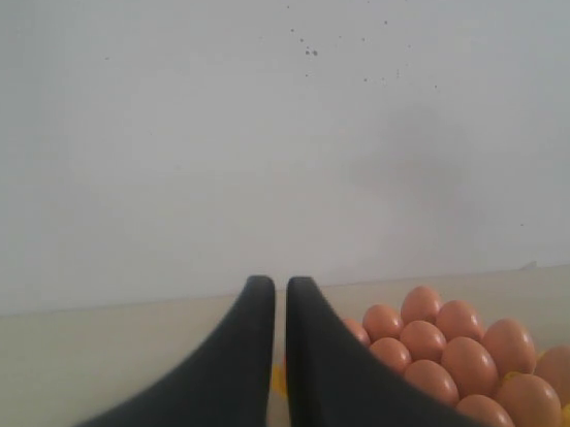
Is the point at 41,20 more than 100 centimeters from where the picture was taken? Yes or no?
No.
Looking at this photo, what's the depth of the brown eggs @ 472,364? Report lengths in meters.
0.406 meters.
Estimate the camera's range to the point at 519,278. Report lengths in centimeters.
69.5 centimeters.
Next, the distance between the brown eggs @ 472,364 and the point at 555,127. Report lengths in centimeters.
39.9 centimeters.
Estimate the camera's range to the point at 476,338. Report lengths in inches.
18.0 inches.
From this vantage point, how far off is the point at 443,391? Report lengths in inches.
14.8 inches.
